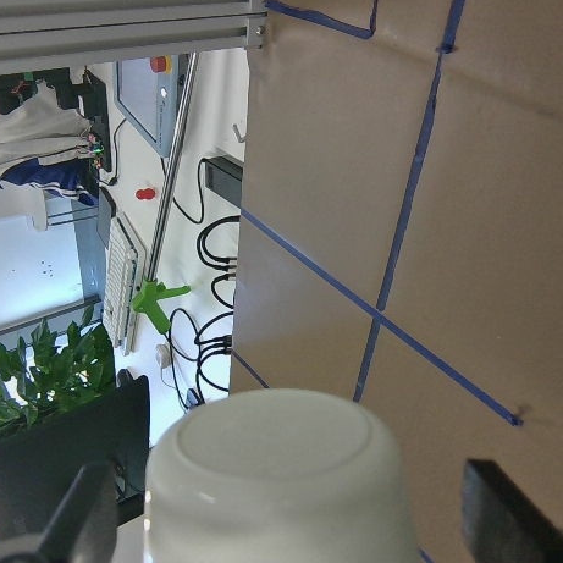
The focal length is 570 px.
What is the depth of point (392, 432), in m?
0.597
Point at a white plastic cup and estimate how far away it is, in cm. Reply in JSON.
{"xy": [282, 476], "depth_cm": 11.6}
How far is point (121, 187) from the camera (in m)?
1.224
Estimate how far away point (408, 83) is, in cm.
45.2
